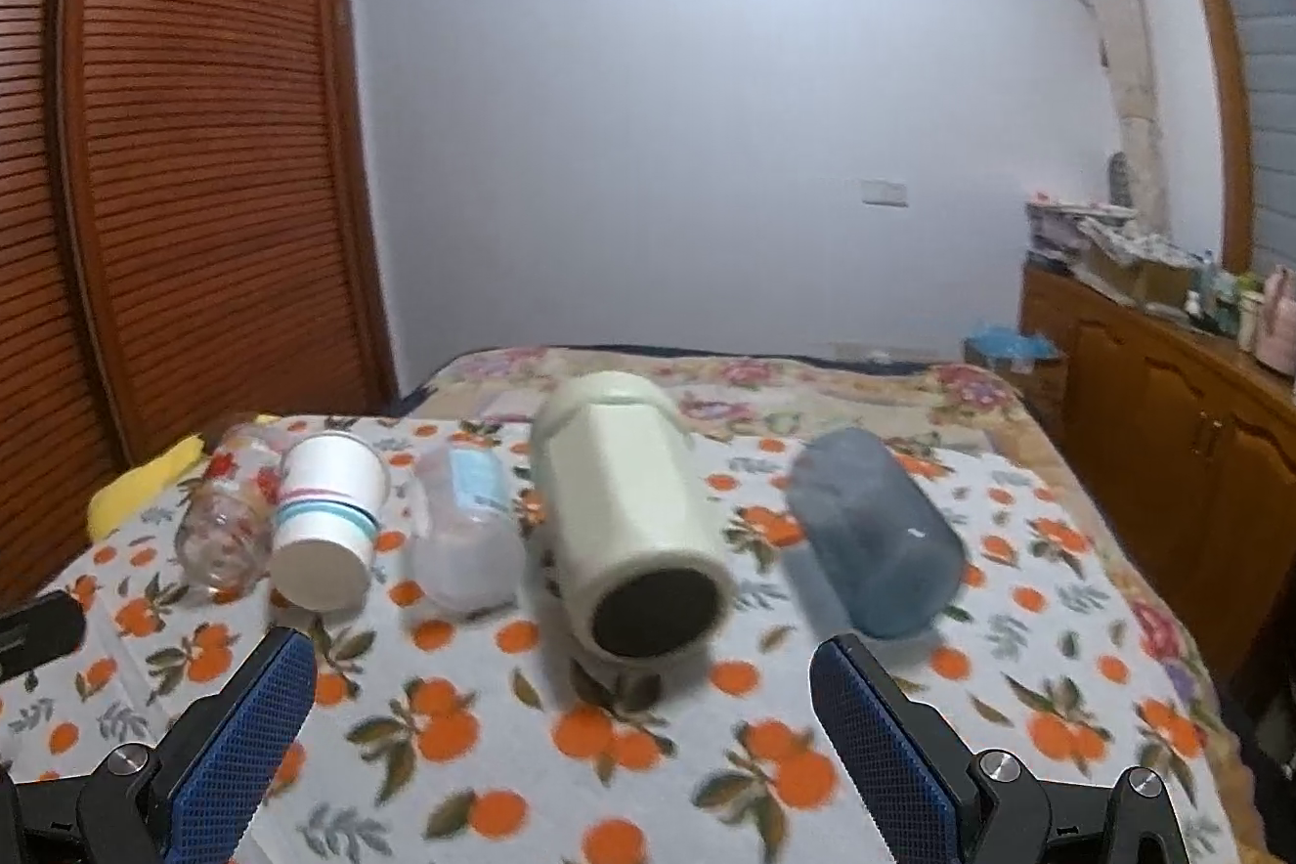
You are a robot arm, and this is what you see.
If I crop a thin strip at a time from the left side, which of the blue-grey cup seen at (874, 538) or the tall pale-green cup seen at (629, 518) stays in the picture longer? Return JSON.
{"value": "the blue-grey cup"}
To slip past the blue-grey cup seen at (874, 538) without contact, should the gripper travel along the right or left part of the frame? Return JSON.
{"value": "left"}
